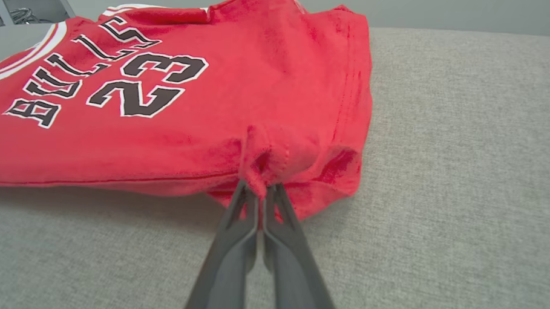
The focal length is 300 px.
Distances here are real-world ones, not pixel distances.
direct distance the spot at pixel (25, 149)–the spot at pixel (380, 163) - 242 mm.
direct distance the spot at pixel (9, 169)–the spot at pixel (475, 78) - 335 mm.
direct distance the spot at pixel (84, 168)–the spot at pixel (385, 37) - 276 mm.
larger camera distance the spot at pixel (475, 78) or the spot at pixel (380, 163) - The spot at pixel (475, 78).
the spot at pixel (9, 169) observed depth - 176 mm.
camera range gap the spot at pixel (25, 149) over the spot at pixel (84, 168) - 28 mm.
